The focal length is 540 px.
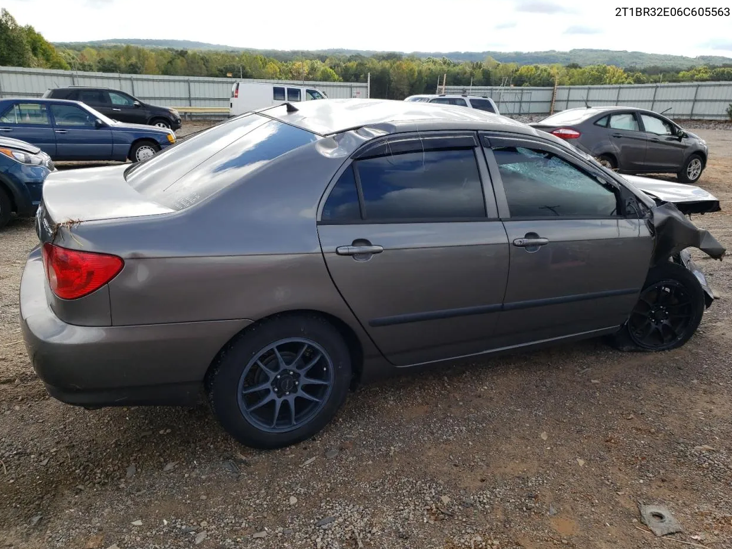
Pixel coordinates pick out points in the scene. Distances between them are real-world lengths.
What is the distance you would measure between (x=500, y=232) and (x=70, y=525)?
8.08 ft

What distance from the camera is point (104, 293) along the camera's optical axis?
7.21 ft

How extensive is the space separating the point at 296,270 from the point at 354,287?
1.04 ft

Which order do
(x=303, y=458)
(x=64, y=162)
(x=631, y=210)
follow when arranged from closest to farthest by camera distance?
(x=303, y=458) → (x=631, y=210) → (x=64, y=162)

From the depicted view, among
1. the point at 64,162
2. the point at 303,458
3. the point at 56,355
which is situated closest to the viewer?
the point at 56,355

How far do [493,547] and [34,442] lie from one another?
7.45 ft

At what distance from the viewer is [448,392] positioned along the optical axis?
3.36 m

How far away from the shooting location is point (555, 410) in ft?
10.6

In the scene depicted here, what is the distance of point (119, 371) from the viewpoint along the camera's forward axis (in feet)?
7.53

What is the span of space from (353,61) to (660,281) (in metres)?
81.1

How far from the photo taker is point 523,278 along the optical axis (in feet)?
10.1

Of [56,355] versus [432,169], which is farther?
[432,169]

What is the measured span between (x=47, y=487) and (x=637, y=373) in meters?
3.54

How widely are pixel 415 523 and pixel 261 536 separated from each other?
65 cm

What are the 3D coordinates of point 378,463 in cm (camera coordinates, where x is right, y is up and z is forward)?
(7, -95, 269)

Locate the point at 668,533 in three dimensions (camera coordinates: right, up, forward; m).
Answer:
(1.32, -1.13, 2.33)

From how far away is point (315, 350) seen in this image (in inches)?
106

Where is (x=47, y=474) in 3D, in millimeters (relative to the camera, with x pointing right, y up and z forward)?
(-1479, -931, 2497)

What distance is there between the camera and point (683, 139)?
11.5 metres

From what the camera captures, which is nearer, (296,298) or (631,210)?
(296,298)

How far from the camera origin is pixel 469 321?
3040 millimetres

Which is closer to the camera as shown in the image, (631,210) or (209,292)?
(209,292)

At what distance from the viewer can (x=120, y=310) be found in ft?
7.31
